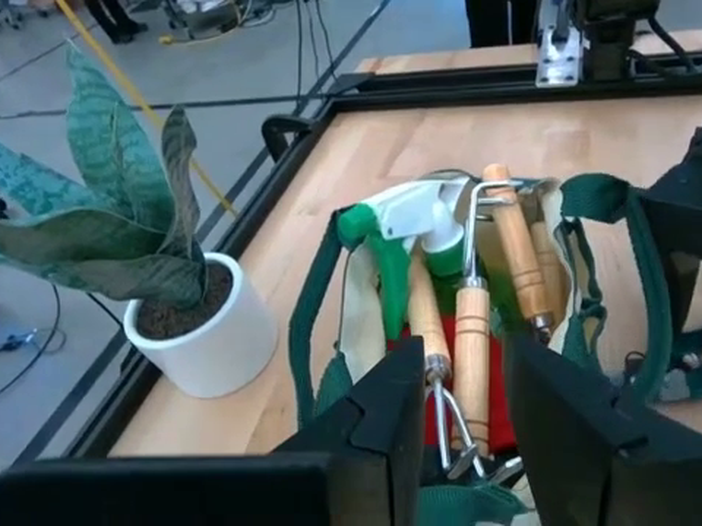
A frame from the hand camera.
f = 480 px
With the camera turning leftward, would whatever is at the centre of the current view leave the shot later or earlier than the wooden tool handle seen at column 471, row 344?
Later.
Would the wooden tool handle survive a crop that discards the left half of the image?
Yes.
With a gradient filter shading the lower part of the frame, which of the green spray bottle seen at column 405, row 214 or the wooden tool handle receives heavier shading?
The wooden tool handle.
